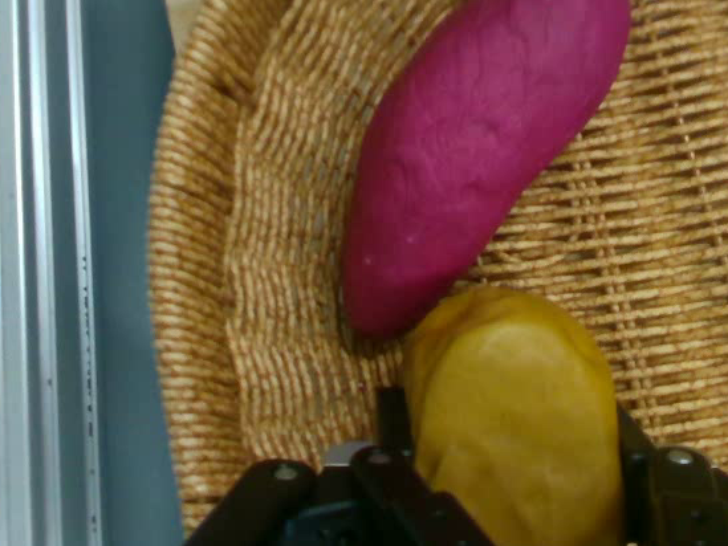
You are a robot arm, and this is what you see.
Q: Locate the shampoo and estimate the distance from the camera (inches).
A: I don't see any shampoo in this image.
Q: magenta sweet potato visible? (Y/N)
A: Y
